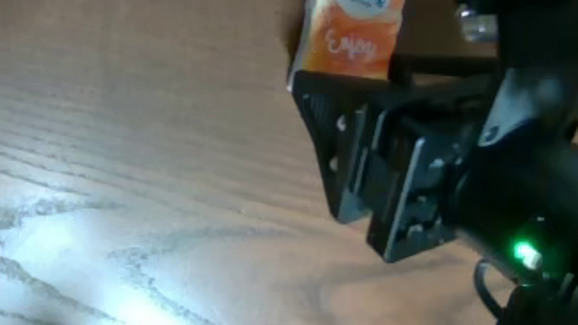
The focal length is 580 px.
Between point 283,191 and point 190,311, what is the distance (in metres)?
0.09

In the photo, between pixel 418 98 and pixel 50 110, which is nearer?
pixel 418 98

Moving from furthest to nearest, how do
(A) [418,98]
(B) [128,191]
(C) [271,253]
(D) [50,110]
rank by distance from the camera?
(C) [271,253] → (B) [128,191] → (D) [50,110] → (A) [418,98]

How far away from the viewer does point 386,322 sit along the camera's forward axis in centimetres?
39.0

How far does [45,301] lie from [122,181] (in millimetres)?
84

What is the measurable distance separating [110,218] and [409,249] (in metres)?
0.17

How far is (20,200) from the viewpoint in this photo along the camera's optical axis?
0.31 m

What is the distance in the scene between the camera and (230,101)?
333 millimetres

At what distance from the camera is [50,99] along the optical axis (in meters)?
0.30

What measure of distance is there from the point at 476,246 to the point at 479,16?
0.09 meters

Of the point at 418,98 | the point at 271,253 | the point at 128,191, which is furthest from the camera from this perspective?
the point at 271,253

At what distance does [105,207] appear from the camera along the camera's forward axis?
325mm

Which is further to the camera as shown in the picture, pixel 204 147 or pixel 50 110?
pixel 204 147

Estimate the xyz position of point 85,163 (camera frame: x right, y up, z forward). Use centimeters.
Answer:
(-11.6, -0.1, 31.7)

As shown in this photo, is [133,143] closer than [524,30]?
No

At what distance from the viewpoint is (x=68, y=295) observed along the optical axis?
12.95 inches

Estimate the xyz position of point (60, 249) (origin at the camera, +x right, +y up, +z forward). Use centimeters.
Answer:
(-13.2, -5.1, 32.3)

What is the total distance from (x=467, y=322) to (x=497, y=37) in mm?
251

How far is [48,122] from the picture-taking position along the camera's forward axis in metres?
0.31

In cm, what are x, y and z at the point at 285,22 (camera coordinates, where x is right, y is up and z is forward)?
(-0.3, 8.2, 33.3)

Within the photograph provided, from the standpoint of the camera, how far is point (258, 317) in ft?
1.20

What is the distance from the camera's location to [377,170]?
24.0 cm

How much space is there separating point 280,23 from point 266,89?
39mm
